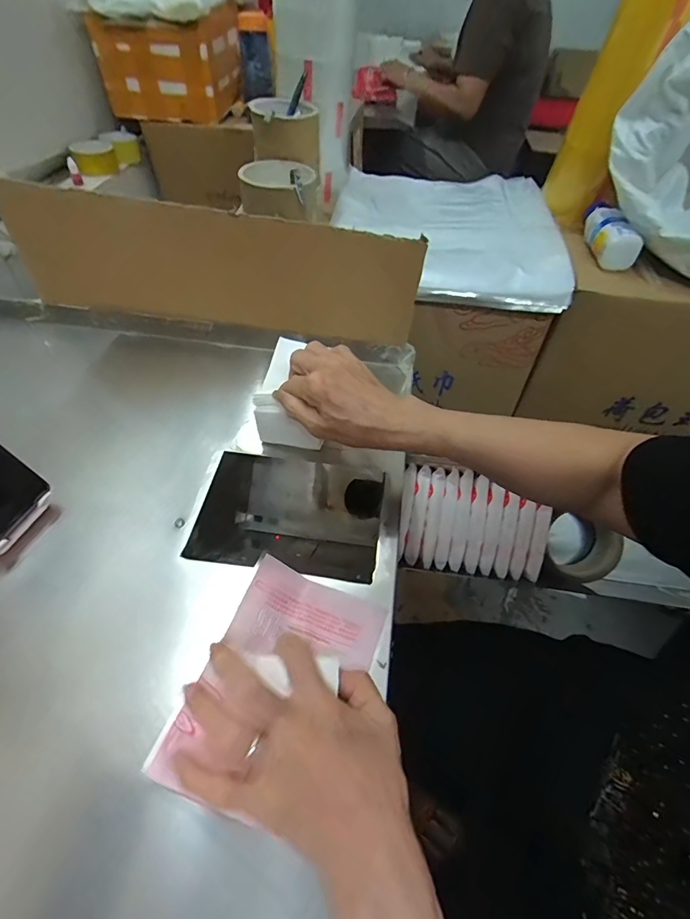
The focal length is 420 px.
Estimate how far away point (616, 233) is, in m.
0.577
